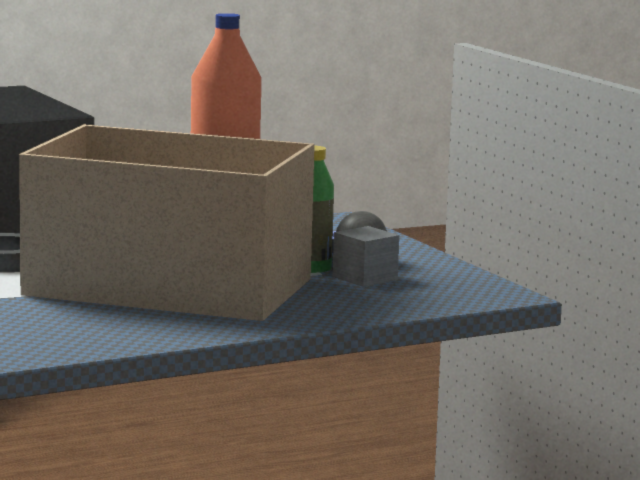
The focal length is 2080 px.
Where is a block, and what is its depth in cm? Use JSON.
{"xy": [365, 256], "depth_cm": 254.0}
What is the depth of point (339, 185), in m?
6.57
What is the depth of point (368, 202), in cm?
663.0
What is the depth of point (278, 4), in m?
6.34
